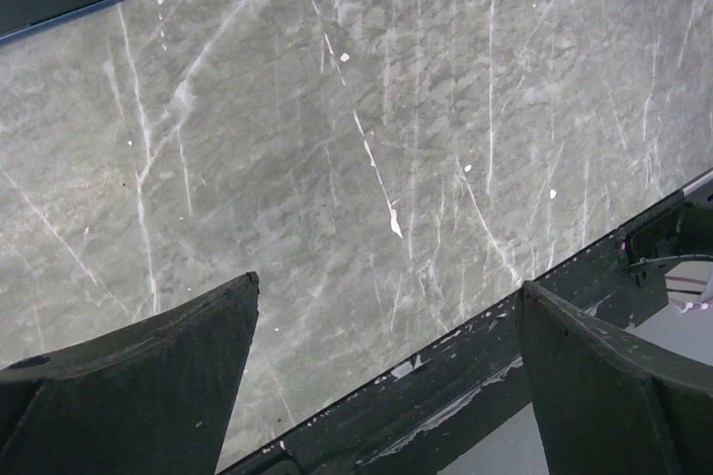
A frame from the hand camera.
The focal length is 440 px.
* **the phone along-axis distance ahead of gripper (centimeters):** 17
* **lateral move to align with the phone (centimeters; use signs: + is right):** -22
